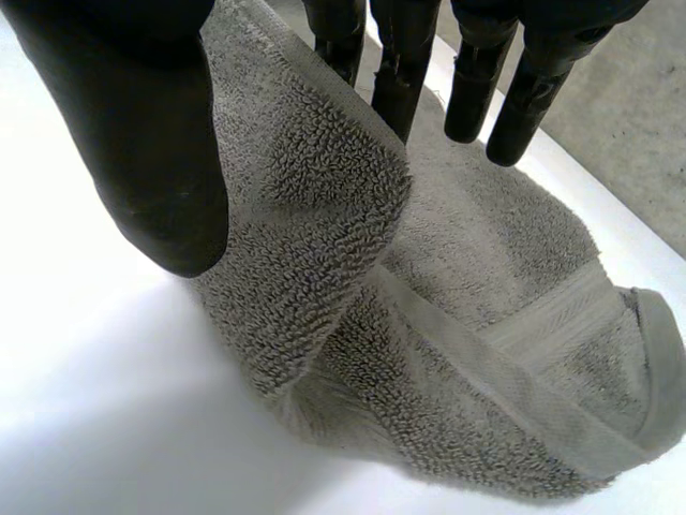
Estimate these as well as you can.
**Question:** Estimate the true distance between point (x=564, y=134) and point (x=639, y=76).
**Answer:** 113 mm

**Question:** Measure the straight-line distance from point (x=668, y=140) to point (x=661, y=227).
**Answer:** 115 mm

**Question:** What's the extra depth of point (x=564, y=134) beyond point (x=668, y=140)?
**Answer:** 92 mm

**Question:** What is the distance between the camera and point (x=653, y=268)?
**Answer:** 505 mm

